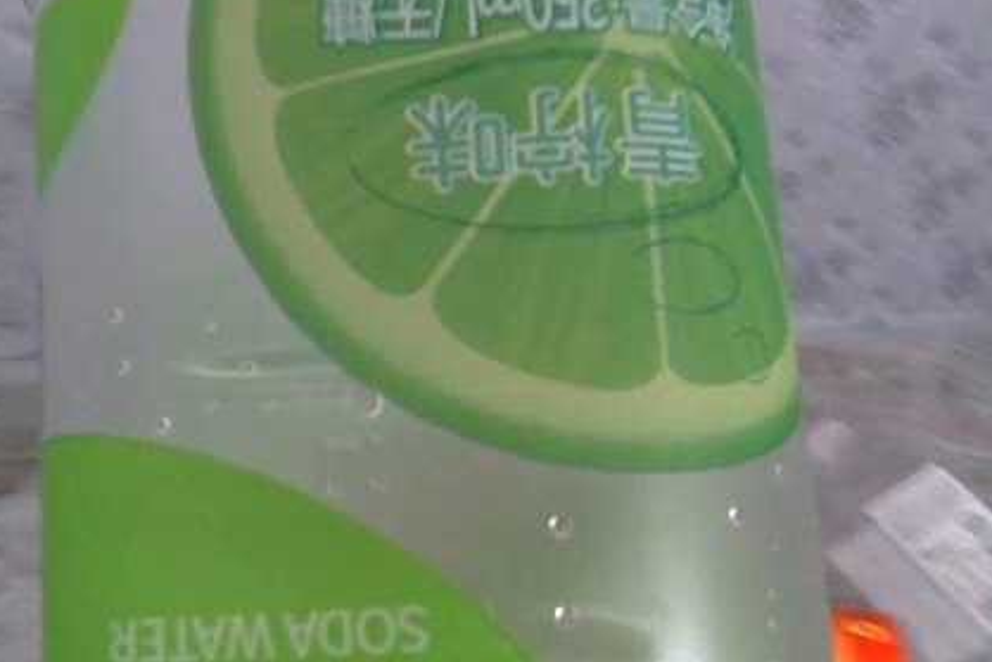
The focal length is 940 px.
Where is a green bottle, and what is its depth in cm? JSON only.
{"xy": [418, 423], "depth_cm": 5.8}
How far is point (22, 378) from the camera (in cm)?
56.6
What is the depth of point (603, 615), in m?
0.056
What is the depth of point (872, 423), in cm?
59.3
